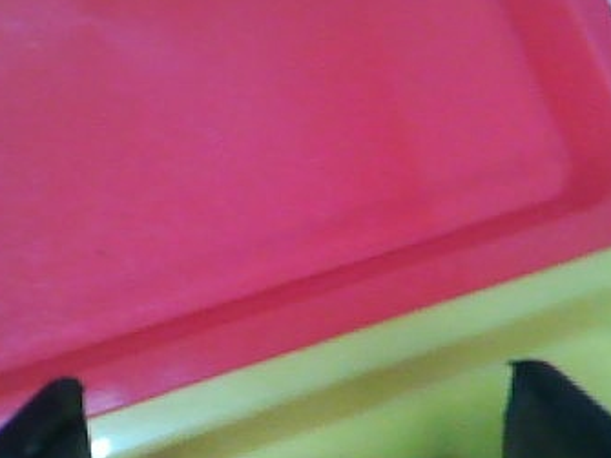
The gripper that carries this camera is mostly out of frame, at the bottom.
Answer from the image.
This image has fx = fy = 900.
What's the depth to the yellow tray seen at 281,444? 28.4 cm
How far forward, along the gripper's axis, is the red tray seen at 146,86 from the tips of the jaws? 21.1 cm
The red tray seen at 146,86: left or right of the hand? Left
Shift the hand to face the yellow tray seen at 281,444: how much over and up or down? Left: 0.7 cm, then down: 10.3 cm
